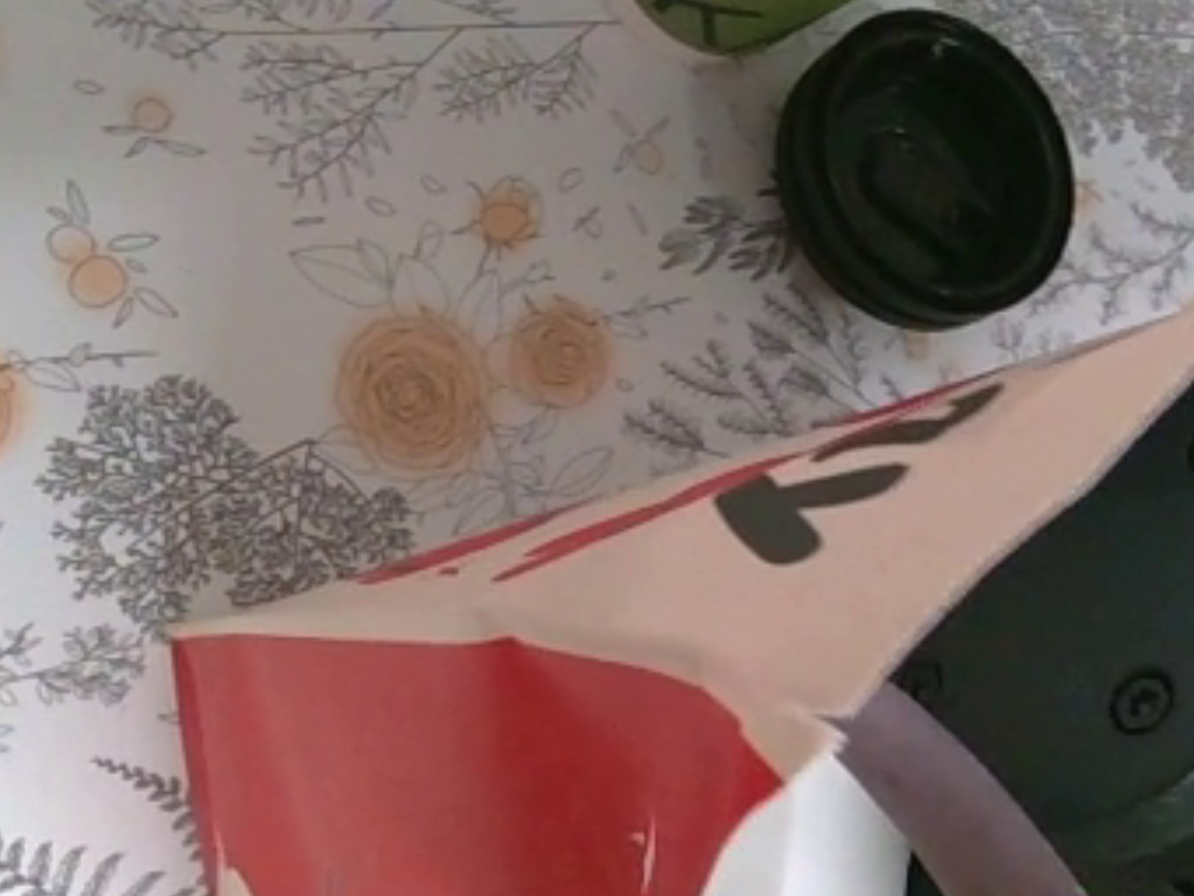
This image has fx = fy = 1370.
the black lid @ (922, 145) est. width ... 9.0 cm
